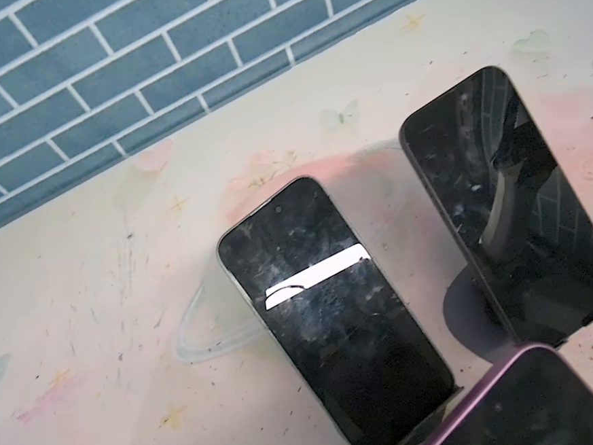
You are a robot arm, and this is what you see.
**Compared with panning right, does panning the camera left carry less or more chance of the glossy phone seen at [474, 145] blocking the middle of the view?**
less

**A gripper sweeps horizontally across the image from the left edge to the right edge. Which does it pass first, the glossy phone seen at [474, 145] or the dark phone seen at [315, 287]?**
the dark phone

